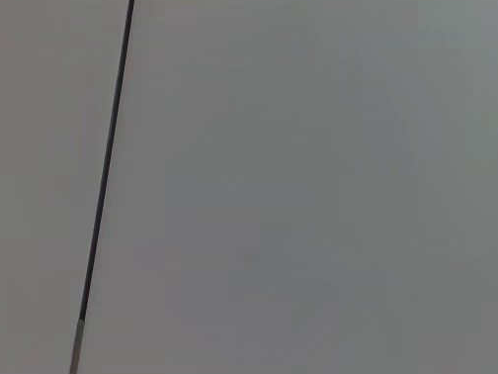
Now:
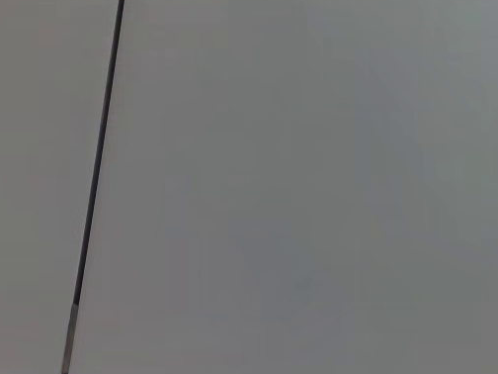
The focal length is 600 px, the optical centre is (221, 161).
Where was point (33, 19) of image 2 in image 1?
[41, 30]
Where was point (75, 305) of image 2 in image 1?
[81, 320]
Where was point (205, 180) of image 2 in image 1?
[212, 192]
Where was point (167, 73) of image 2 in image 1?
[175, 84]
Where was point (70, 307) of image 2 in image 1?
[76, 322]
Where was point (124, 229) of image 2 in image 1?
[131, 241]
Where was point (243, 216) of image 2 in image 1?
[251, 228]
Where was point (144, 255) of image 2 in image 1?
[151, 268]
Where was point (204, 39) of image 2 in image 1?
[212, 50]
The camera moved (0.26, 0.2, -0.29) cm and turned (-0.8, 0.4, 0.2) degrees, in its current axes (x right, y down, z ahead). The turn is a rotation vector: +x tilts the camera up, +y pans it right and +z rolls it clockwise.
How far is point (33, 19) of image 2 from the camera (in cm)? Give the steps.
Match in image 1: (41, 30)
Lens distortion: small
Corrected for the turn = (41, 30) rotated by (0.8, -0.4, -0.2) degrees = (35, 22)
Disparity in y = 22 - 19 = 3 px, too small to triangulate
Estimated depth ≈ 41.5 cm
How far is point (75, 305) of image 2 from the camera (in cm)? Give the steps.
Match in image 1: (81, 320)
Lens distortion: small
Corrected for the turn = (81, 320) rotated by (0.8, -0.4, -0.2) degrees = (78, 312)
Disparity in y = 312 - 305 = 7 px, too small to triangulate
Estimated depth ≈ 40.5 cm
